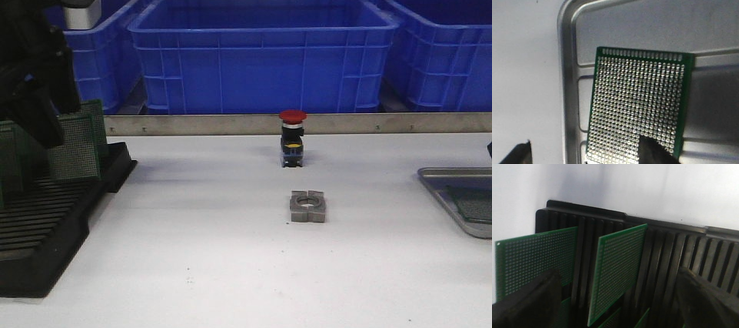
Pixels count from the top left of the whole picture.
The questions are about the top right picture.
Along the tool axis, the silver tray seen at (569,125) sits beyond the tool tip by 83 millimetres.
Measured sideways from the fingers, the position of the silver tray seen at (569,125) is 9 millimetres to the left.
